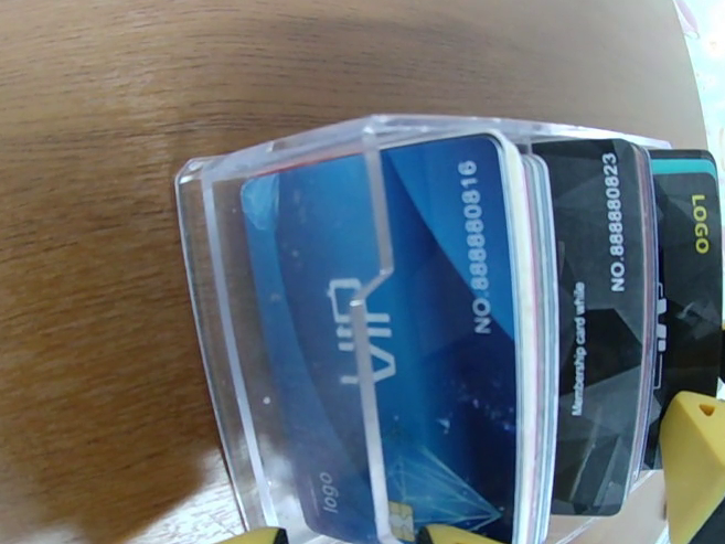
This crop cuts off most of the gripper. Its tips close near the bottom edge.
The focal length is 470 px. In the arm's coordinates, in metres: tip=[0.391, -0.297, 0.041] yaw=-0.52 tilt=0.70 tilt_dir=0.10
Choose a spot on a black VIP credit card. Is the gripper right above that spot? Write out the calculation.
Black VIP credit card: pixel (601, 179)
Going straight down, the gripper lands at: (362, 530)
Offset right in the picture ≈ 0.032 m
Offset up in the picture ≈ 0.073 m
Picture right, in the arm's axes = (cos(yaw), sin(yaw)) = (cos(-0.52), sin(-0.52)) = (0.868, -0.497)
Picture up, in the arm's axes = (-sin(yaw), cos(yaw)) = (0.497, 0.868)
Move = offset right * picture right + offset up * picture up = 0.032 * (0.868, -0.497) + 0.073 * (0.497, 0.868) = (0.064, 0.047) m
Target = tip + move = (0.391, -0.297) + (0.064, 0.047) = (0.455, -0.250) m
Distance to move = sqrt(0.064^2 + 0.047^2) = 0.079 m
Lined up (within 0.02 m)? 0.079 >= 0.02, so no
